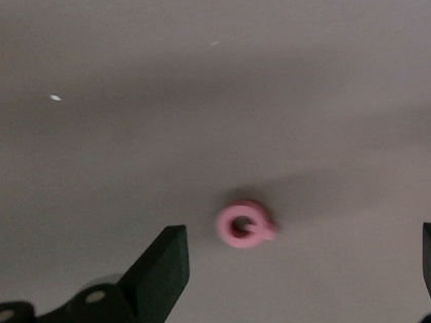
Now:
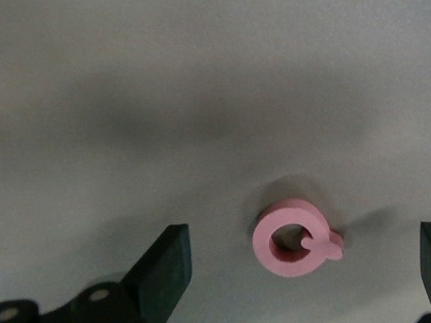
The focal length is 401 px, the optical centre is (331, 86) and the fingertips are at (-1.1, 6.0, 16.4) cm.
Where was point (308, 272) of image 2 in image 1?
[252, 245]
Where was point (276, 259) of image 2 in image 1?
[231, 236]
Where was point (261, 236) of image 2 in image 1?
[222, 221]
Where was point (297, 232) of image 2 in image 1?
[245, 220]
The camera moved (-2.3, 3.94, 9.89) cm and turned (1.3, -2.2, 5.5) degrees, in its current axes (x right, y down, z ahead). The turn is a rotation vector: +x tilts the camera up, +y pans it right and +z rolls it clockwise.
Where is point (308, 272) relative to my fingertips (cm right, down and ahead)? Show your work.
In image 1: (252, 245)
Lens distortion: small
Corrected for the turn = (252, 245) rotated by (-1.3, 2.2, -5.5) degrees = (283, 261)
Parallax in x = 283 - 308 = -25 px
Pixels from centre = 283 - 331 = -48 px
Depth = (focal length · move right - pixels from centre · move ahead) / parallax = (401 · (-2.3) - (-48) · 9.89) / (-25) = (-922.3 - (-474.72)) / (-25) = -447.58 / (-25) = 17.9 cm
Right of the camera = (x - centre x) · depth / focal length = (308 - 331) · 17.9 / 401 = -1.0 cm
Down from the camera = (y - centre y) · depth / focal length = (272 - 86) · 17.9 / 401 = 8.3 cm
From the fingertips = (right, down, depth) - fingertips = (-1.0, 8.3, 17.9) - (-1.1, 6.0, 16.4) = (0.1, 2.3, 1.5) cm
Would the fingertips close on that exact spot? no
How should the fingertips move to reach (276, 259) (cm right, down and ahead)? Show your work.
In image 1: (231, 236)
Lens distortion: small, but there's too little parallax to triangulate reliably
Estimated depth ≈ 17.1 cm
Right of the camera = (x - centre x) · depth / focal length = (276 - 331) · 17.1 / 401 = -2.3 cm
Down from the camera = (y - centre y) · depth / focal length = (259 - 86) · 17.1 / 401 = 7.4 cm
From the fingertips = (right, down, depth) - fingertips = (-2.3, 7.4, 17.1) - (-1.1, 6.0, 16.4) = (-1.2, 1.4, 0.7) cm
Would the fingertips close on that exact spot? maybe
